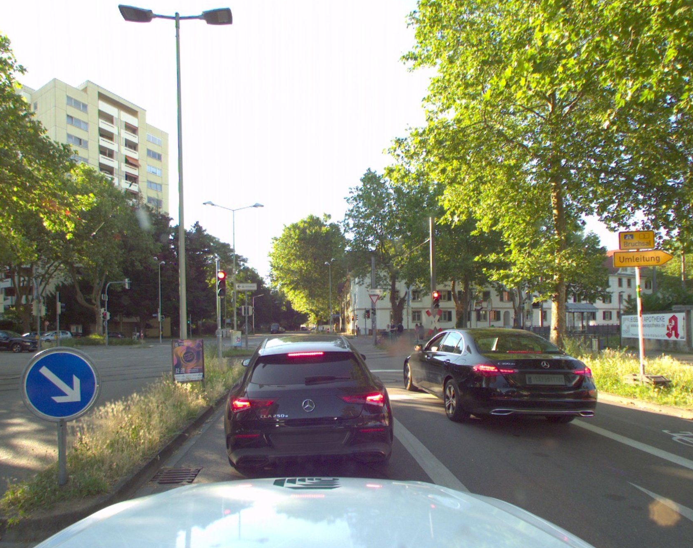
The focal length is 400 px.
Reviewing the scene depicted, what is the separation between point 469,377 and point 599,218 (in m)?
16.8

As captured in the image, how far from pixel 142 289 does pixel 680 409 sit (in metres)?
54.5

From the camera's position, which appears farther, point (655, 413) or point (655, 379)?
point (655, 379)

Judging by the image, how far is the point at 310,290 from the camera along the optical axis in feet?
214

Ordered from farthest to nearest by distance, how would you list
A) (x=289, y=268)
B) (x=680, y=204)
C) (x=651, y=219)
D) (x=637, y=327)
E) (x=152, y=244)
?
(x=289, y=268), (x=152, y=244), (x=637, y=327), (x=651, y=219), (x=680, y=204)

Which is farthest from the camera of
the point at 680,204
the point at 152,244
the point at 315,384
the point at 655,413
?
the point at 152,244

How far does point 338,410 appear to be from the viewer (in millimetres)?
3527

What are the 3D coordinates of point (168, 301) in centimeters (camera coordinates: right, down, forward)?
(-2477, 368, 5252)

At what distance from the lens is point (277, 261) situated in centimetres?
7012

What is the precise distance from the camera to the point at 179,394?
6.85 metres

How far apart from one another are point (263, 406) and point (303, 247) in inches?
2412

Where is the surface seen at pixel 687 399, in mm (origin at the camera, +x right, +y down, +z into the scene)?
(5974, 2255, 7661)

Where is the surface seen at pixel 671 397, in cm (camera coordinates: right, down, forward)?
(586, 227, 785)

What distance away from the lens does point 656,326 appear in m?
21.7

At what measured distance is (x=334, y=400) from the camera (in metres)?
3.61

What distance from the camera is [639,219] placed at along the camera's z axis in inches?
682

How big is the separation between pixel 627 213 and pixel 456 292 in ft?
147

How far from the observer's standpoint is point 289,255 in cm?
6488

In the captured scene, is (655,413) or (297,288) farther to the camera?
(297,288)

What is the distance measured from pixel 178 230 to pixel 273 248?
5747cm

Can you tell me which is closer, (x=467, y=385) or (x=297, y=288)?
(x=467, y=385)

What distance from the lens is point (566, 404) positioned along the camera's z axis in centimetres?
541

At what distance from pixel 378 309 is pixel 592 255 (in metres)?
45.2
